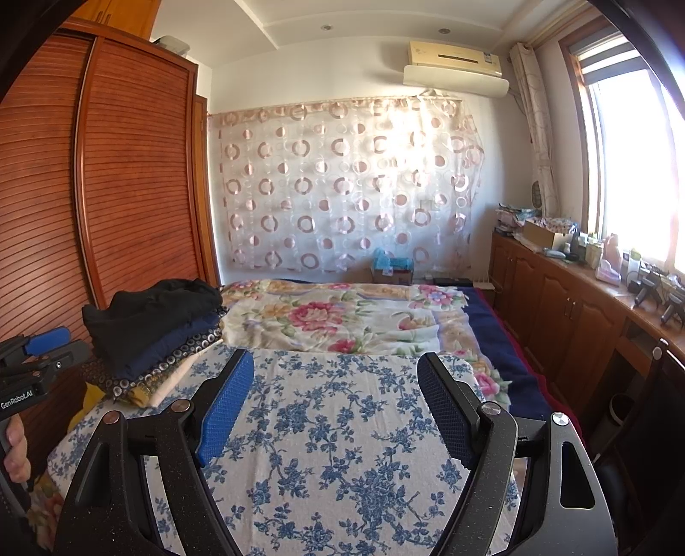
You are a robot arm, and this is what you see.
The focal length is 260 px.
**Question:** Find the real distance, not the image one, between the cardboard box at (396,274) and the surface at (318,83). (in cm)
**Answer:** About 171 cm.

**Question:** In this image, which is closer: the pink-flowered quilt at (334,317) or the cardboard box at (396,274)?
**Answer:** I'd say the pink-flowered quilt.

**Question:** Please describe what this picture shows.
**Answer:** The picture shows a bedroom viewed from behind a pair of black gripper jaws, with a bed covered in floral fabrics, a stack of folded dark textiles, a wooden wardrobe, and a cluttered row of cabinets beneath a window.

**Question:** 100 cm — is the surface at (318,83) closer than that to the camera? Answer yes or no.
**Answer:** no

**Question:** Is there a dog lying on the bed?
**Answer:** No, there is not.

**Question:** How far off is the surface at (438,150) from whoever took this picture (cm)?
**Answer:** The depth is 176 cm.

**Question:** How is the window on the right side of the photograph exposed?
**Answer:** The window is heavily overexposed, appearing almost entirely white.

